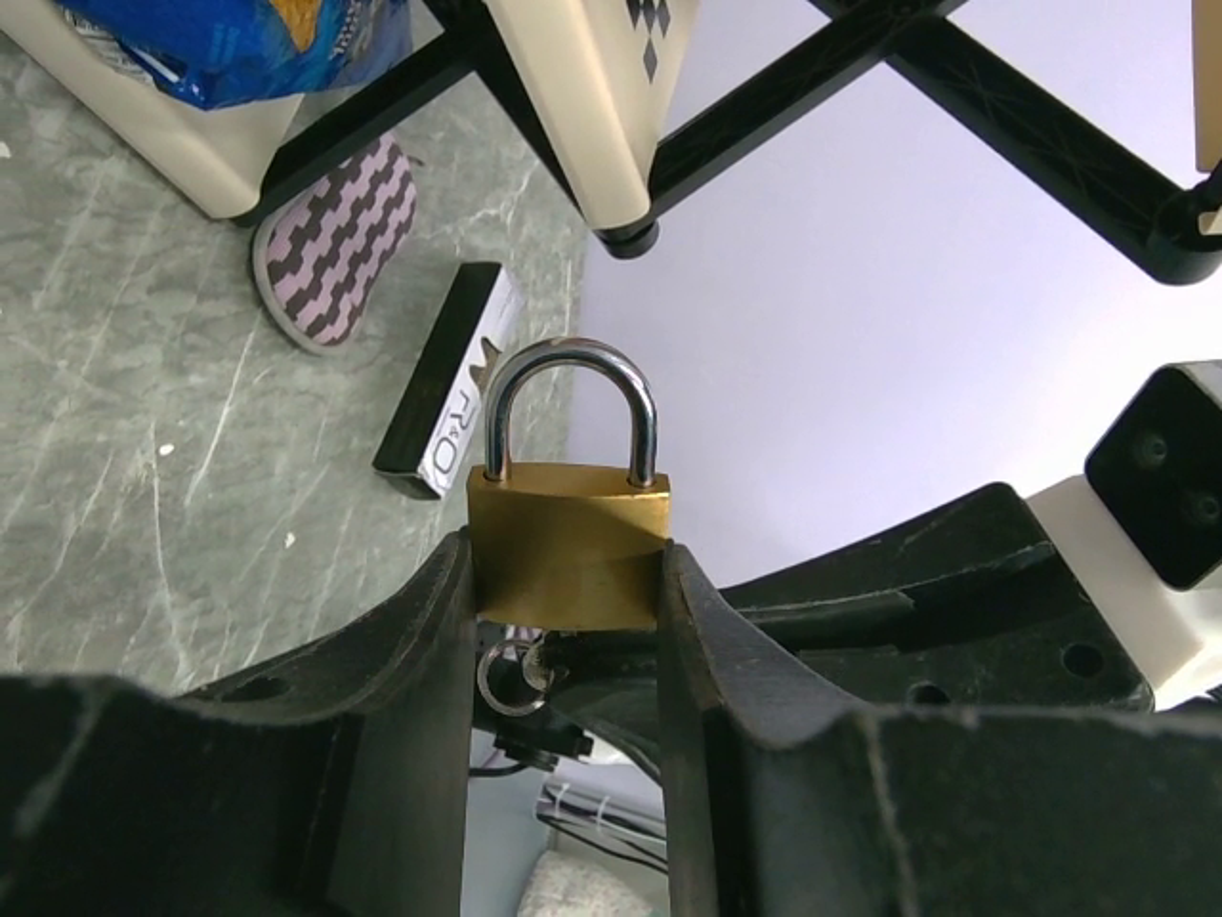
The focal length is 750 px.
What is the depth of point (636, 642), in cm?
16.8
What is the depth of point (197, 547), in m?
0.396
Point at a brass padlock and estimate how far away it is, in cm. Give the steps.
Position in the image: (566, 535)
Edge pixels: (468, 484), (667, 484)
Apparent size = 667 - 468 = 199 px
True size ≈ 3.6 cm
Depth = focal length × true size / apparent size = 750 × 3.6 / 199 = 13.6 cm
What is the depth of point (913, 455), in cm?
76.6
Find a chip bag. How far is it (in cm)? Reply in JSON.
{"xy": [210, 52], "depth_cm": 24.9}
